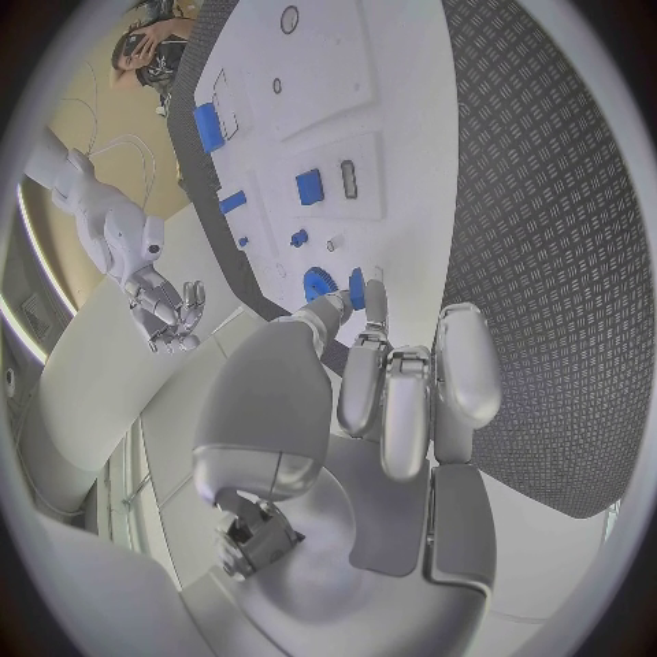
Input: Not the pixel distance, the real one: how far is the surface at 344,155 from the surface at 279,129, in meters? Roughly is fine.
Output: I get 0.07 meters.
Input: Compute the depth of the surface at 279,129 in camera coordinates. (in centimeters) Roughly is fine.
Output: It's roughly 13 centimeters from the lens.
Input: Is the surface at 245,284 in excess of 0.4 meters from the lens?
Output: yes
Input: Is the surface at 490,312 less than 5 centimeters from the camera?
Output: no
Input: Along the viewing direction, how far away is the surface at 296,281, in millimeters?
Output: About 273 millimeters from the camera.
